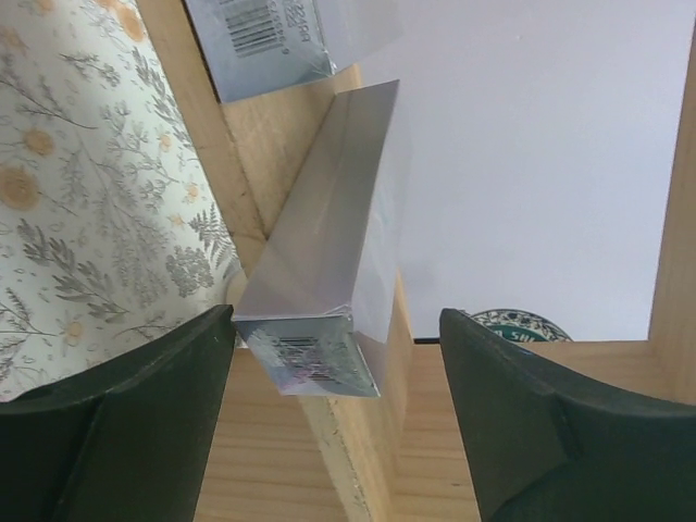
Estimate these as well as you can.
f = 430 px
Of the two, the surface at <46, 199> and the surface at <273, 345>, which one is farther back? Return JSON.
=> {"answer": "surface at <46, 199>"}
What depth would a depth sensor at the camera report for the surface at <469, 162> (cm)? Return JSON.
=> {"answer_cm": 55.8}
Any idea how far the surface at <46, 199> is from the surface at <330, 16> (cm)? Return JSON.
=> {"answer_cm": 27.1}
Estimate the camera's range to the surface at <529, 485>. Give it in cm. Return JSON.
=> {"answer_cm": 7.8}
How much deeper does the surface at <397, 226> sit in the image than the surface at <330, 16> (cm)? Return JSON.
=> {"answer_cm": 6.8}
the depth at the surface at <335, 387> (cm)? Return JSON.
=> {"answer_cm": 14.0}
